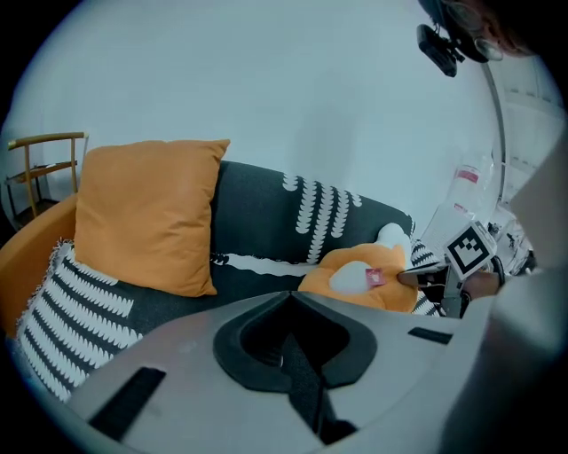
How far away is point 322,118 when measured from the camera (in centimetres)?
34.9

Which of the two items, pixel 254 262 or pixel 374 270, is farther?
pixel 254 262

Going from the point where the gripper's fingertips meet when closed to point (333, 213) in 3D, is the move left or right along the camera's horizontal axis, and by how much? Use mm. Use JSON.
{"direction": "right", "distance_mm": 142}

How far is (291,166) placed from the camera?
412 millimetres

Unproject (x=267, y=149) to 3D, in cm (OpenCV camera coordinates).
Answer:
(-6.4, -24.2, 37.5)

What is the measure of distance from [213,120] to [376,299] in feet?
1.960

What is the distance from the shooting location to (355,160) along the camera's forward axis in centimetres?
43.4

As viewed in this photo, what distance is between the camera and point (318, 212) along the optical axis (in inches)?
16.69

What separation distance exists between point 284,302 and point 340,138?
498 mm

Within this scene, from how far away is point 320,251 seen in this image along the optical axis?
46.6 centimetres

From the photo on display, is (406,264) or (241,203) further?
(406,264)

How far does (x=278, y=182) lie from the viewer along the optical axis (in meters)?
0.380

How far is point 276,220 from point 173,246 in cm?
27.2

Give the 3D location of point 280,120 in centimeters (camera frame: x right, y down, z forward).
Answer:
(-2.3, -32.3, 33.7)

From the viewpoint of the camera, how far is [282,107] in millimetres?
319

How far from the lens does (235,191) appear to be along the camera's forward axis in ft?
1.159

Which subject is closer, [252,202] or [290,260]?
[252,202]

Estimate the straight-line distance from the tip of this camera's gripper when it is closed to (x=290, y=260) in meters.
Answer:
0.351

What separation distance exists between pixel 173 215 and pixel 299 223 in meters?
0.328

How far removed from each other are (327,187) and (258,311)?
428mm

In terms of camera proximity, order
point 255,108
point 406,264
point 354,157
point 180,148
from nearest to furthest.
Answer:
point 180,148, point 255,108, point 354,157, point 406,264

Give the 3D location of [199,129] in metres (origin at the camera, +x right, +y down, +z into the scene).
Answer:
(-0.267, -0.298, 0.304)

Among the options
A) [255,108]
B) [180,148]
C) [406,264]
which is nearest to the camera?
[180,148]

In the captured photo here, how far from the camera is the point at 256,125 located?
0.335m

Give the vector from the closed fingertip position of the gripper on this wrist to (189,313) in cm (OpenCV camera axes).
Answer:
(-21.7, 12.8, 10.6)

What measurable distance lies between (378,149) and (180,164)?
0.627m

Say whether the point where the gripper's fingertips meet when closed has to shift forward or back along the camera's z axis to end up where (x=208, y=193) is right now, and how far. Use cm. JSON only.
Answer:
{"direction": "forward", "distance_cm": 14.5}
